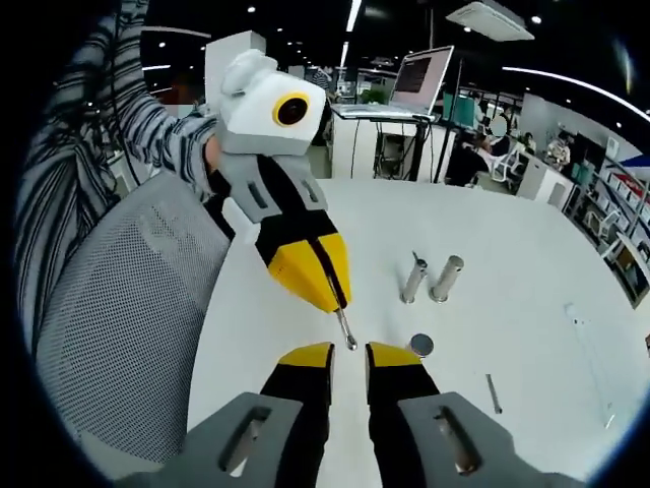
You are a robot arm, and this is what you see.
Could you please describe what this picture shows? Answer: In an office, a person in a striped top holds a gripper with yellow and black fingers that grasps a thin metal piece above a white table with several small metal parts, while another gripper's fingers appear at the bottom of the view.
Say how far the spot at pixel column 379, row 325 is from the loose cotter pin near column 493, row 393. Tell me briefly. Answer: ~16 centimeters
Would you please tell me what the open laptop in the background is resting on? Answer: A white desk
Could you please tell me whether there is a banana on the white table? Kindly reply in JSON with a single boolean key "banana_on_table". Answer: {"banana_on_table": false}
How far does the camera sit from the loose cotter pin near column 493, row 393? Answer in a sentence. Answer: Its depth is about 14 centimeters.
